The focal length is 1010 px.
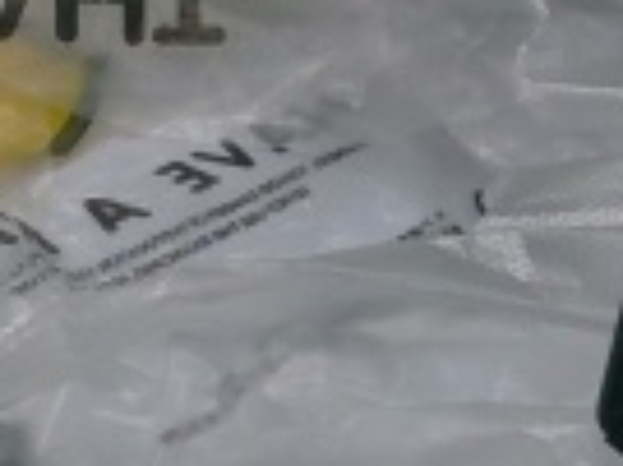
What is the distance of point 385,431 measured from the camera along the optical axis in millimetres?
202

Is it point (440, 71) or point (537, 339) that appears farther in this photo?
point (440, 71)

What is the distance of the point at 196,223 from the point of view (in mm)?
243

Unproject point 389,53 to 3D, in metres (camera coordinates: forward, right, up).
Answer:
(0.291, 0.020, 0.049)

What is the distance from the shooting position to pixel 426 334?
221mm

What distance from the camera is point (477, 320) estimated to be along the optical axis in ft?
0.742

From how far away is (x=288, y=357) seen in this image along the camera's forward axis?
0.209 meters

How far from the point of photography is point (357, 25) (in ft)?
0.959

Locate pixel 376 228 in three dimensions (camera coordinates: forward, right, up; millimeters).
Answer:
(246, 14, 1)

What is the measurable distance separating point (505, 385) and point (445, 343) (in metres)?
0.014

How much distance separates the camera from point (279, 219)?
247mm

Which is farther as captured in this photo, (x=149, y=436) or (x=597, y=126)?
(x=597, y=126)

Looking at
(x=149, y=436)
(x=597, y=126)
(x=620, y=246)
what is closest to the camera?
(x=149, y=436)

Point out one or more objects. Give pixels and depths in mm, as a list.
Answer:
- plastic bag (186, 399): 196 mm

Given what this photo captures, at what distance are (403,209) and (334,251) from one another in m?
0.023

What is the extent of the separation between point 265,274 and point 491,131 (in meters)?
0.080

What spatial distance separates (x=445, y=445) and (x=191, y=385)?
4.9 cm

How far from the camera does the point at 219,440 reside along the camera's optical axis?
0.632 ft
